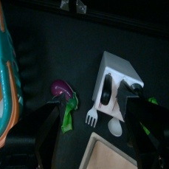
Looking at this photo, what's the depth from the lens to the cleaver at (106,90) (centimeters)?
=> 16.2 centimeters, roughly.
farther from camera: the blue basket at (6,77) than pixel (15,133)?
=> yes
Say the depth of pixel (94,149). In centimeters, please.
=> Close to 31.4 centimeters.
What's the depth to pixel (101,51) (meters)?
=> 0.358 meters or so.
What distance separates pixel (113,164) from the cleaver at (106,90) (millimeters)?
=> Close to 216 millimeters.
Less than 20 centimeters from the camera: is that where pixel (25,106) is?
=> no
